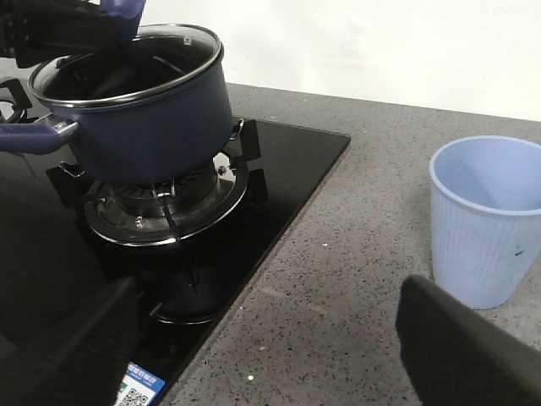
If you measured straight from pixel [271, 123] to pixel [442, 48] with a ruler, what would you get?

0.224 meters

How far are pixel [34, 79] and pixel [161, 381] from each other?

0.270 meters

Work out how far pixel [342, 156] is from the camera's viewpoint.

0.494 meters

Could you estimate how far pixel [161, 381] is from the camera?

0.295 meters

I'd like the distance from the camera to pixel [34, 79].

0.360 meters

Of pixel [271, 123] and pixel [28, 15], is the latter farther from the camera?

nope

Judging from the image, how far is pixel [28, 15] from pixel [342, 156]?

0.335 meters

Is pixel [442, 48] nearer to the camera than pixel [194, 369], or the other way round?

pixel [194, 369]

